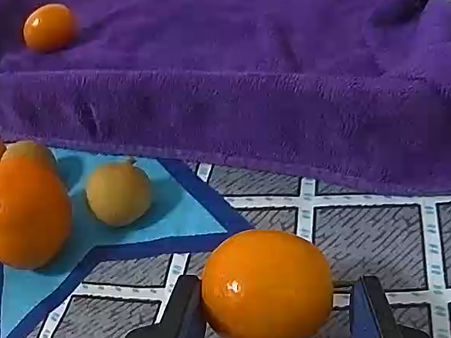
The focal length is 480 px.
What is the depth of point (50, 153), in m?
0.195
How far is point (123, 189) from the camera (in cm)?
16.7
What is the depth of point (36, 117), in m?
0.205
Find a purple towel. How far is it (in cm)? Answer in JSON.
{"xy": [239, 76], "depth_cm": 16.6}
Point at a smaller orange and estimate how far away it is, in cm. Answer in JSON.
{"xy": [267, 289], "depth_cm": 10.5}
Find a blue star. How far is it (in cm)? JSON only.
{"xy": [123, 238], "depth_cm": 17.1}
